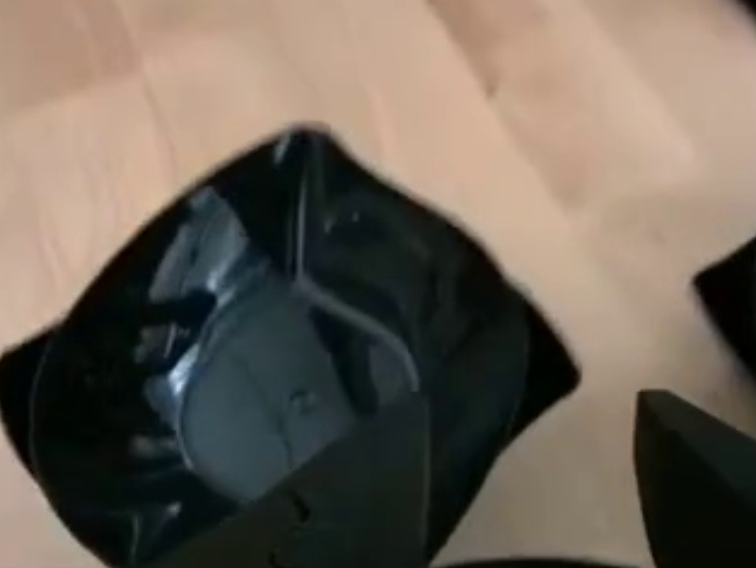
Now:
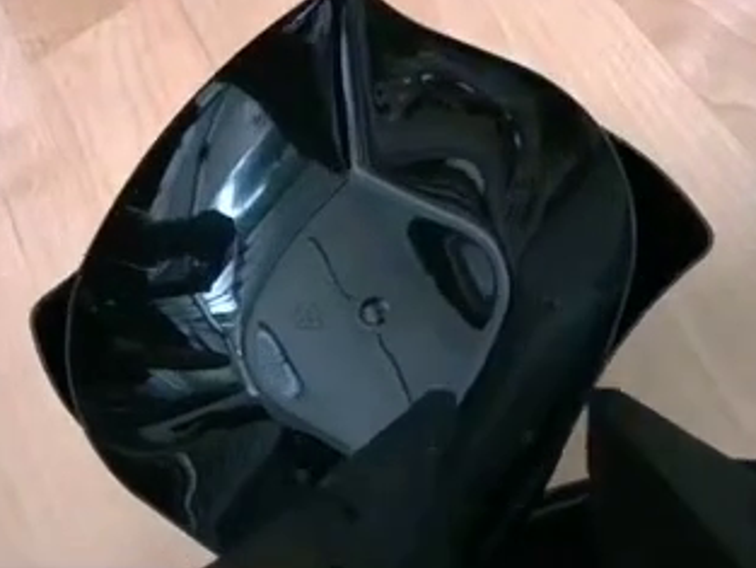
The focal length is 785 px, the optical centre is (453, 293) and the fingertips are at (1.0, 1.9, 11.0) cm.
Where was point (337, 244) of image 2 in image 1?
[274, 342]
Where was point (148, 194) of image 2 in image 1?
[145, 281]
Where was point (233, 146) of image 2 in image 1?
[217, 253]
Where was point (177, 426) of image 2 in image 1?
[129, 488]
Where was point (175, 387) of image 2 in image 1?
[141, 452]
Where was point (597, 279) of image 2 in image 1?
[500, 391]
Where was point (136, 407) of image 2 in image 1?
[98, 466]
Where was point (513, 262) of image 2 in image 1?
[427, 372]
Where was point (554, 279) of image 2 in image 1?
[469, 385]
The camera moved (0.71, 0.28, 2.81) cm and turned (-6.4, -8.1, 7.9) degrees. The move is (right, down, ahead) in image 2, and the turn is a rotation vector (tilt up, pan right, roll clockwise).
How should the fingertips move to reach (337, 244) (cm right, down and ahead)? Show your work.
In image 1: (274, 342)
Lens distortion: small
With the camera's turn undone = (274, 342) rotated by (6.4, 8.1, -7.9) degrees = (390, 270)
Disparity in x = 390 - 337 = 53 px
Pixels from centre = 390 - 453 = -63 px
Depth = (focal length × move right - pixels from centre × move ahead) / disparity = (785 × 0.71 - (-63) × 2.81) / 53 = (557.35 - (-177.03)) / 53 = 734.38 / 53 = 13.9 cm
Right of the camera = (x - centre x) × depth / focal length = (337 - 453) × 13.9 / 785 = -2.1 cm
Down from the camera = (y - centre y) × depth / focal length = (244 - 293) × 13.9 / 785 = -0.9 cm
Offset = (right, down, depth) - fingertips = (-2.1, -0.9, 13.9) - (1.0, 1.9, 11.0) = (-3.1, -2.8, 2.9) cm
Is that point where the fingertips would close? no
